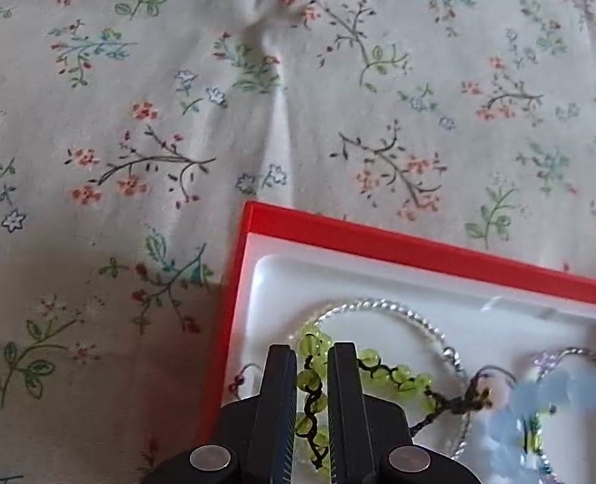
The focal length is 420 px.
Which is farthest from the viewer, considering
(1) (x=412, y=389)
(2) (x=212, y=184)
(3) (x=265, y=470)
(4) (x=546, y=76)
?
(4) (x=546, y=76)

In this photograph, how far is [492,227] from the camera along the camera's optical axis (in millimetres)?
230

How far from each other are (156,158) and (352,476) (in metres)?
0.16

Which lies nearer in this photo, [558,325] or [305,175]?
[558,325]

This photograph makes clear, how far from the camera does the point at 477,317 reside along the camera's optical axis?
0.17m

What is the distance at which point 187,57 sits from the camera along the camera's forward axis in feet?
0.75

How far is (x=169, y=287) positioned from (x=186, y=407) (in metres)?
0.04

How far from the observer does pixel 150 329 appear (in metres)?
0.17

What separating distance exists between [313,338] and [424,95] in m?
0.17

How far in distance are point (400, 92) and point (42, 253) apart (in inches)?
7.60

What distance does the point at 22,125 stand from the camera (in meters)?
0.19

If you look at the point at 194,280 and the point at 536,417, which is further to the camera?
the point at 194,280

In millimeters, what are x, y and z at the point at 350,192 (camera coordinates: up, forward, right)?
(22, 218, 23)

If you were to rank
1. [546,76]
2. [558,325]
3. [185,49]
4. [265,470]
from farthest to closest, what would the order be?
[546,76]
[185,49]
[558,325]
[265,470]

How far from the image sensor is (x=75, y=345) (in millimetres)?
156

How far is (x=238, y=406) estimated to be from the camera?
0.10 metres

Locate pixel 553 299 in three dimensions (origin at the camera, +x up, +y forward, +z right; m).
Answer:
(-0.023, 0.172, 0.096)

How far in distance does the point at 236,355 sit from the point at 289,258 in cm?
3.6

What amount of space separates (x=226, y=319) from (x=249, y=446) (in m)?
0.05

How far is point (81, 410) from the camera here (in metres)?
0.15

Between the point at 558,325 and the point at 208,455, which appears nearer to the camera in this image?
the point at 208,455

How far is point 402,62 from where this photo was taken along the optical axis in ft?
0.85

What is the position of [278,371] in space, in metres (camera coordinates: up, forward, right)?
(-0.028, 0.104, -0.004)
